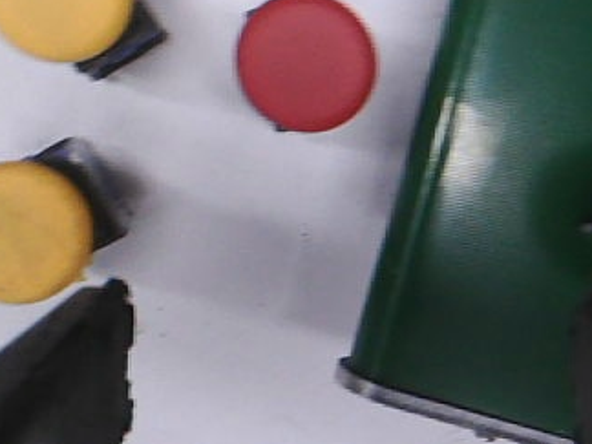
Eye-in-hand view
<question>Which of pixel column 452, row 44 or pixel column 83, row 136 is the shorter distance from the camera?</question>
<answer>pixel column 452, row 44</answer>
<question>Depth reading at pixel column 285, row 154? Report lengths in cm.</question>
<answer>31</answer>
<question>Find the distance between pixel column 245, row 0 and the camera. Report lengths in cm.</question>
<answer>31</answer>
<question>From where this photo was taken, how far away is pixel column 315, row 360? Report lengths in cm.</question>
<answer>32</answer>
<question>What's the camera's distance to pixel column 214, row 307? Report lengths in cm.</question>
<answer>32</answer>
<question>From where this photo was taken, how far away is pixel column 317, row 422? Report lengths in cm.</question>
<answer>33</answer>
